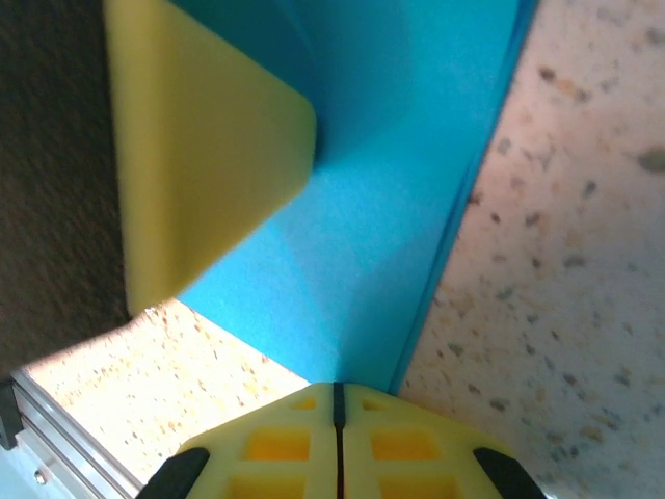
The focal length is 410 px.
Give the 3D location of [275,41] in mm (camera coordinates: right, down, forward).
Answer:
(-10, -38, 73)

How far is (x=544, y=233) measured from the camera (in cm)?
6.0

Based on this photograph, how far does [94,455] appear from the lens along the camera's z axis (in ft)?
0.677

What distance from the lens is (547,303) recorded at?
63 mm

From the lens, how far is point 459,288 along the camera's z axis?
7.0 cm

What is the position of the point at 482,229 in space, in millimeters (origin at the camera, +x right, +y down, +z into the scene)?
(24, -4, 65)

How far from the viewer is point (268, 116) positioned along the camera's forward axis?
5.7cm

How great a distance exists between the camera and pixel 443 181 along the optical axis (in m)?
0.065

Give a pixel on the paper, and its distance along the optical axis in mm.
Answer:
(395, 155), 68 mm

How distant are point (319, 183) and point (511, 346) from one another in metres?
0.045

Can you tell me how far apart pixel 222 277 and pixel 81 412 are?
0.150 metres

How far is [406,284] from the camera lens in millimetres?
75

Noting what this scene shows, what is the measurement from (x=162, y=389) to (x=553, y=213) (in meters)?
0.135

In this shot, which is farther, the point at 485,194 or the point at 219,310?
the point at 219,310

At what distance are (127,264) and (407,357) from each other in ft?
0.182

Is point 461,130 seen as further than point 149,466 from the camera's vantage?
No

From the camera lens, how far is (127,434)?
17.4 centimetres

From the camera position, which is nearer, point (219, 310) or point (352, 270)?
point (352, 270)
